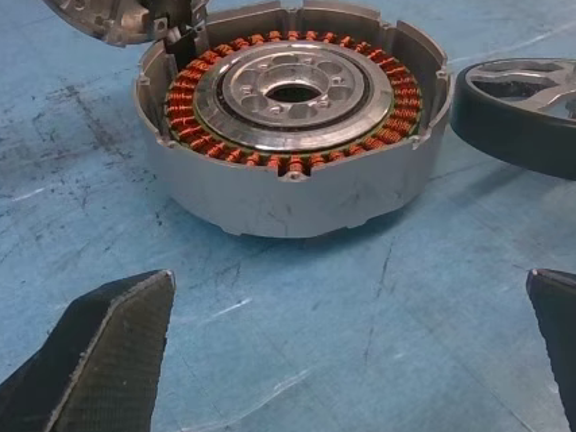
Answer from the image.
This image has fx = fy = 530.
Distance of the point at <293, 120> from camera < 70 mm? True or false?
False
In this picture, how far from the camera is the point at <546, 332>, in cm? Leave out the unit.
9.4
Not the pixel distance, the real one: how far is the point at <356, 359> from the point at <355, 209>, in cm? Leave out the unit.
4.0
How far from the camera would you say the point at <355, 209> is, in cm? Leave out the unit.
14.5
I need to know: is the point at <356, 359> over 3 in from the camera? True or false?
True
